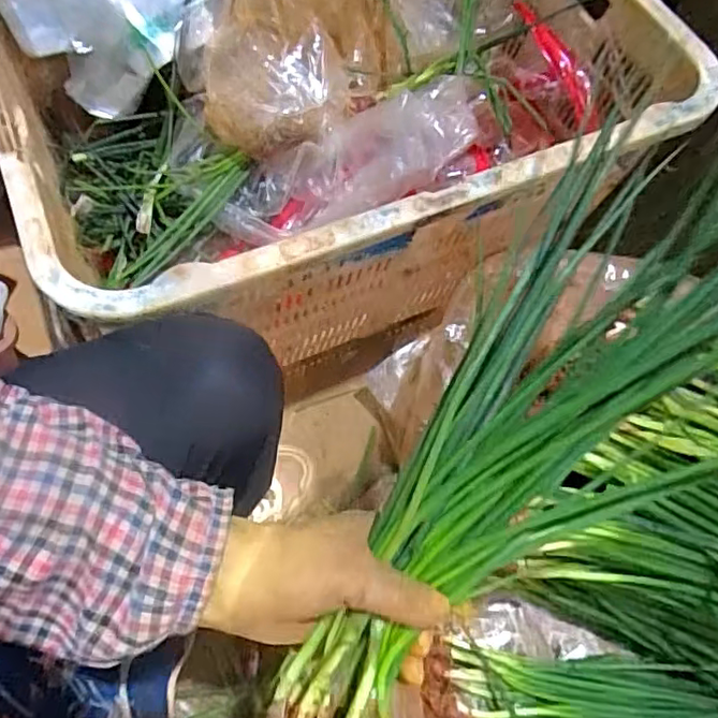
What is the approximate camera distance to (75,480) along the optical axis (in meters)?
0.322

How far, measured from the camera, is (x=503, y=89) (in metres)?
0.742

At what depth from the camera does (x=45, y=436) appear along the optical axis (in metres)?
0.325

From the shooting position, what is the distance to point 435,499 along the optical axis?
1.189 feet

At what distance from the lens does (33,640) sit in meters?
0.339

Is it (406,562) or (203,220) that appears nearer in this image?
(406,562)

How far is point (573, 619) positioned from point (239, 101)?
2.193 ft

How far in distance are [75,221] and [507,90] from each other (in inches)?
20.26

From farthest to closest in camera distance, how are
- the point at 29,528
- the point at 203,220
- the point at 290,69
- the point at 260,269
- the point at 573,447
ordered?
the point at 203,220 → the point at 290,69 → the point at 260,269 → the point at 573,447 → the point at 29,528

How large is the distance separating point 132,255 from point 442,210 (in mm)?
372

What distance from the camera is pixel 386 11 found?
2.433ft

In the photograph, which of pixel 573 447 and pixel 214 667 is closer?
pixel 573 447

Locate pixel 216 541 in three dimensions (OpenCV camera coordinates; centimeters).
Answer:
(-7.4, 9.1, 33.8)

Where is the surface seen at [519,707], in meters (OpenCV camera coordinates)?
(0.157, 0.344, 0.719)

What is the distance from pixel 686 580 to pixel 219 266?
50.5 centimetres

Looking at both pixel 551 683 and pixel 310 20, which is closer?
pixel 310 20

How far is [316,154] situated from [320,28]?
5.22 inches

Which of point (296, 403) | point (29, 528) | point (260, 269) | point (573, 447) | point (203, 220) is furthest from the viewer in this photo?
point (296, 403)

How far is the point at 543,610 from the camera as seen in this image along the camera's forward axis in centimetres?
78.1

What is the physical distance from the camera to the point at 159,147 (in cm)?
71.6

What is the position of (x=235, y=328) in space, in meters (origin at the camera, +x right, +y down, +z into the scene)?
(-0.082, -0.021, 0.418)

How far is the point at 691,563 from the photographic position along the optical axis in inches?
24.76

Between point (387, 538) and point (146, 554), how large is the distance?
0.412 ft
